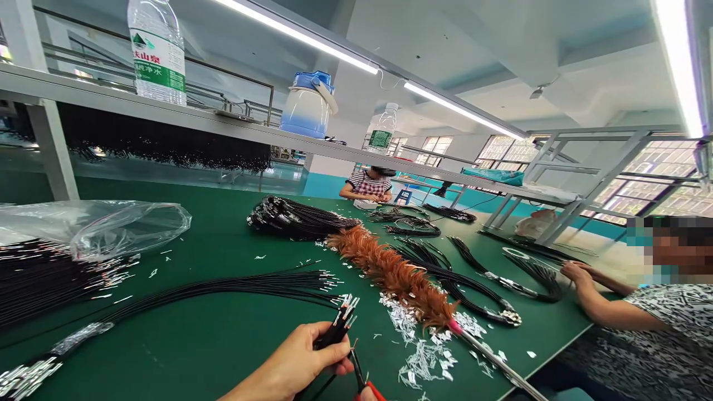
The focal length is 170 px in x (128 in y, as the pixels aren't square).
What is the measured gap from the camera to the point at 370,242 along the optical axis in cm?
59.6

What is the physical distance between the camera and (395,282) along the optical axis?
0.476m

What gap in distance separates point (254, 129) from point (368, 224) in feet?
2.627

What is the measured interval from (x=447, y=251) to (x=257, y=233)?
839 mm

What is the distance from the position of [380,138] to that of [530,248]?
1476 mm

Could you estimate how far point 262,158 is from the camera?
68.99 inches

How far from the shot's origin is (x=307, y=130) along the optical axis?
0.444m

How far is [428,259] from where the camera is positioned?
70.5 centimetres

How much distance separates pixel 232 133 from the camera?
334 mm

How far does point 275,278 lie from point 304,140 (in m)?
0.450

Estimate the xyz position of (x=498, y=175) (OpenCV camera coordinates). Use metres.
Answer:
(0.781, -0.170, 0.928)

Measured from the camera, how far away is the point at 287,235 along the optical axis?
66.5 centimetres

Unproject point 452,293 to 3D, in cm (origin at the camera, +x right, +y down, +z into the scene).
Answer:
(30.9, 37.9, 53.5)

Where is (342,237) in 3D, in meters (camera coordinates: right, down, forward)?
(-0.037, 0.189, 0.659)

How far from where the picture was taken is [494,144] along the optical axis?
666.3cm

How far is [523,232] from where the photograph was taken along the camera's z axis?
4.974ft

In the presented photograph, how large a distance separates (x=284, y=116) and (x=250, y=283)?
0.532 metres

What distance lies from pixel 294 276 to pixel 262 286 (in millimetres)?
75
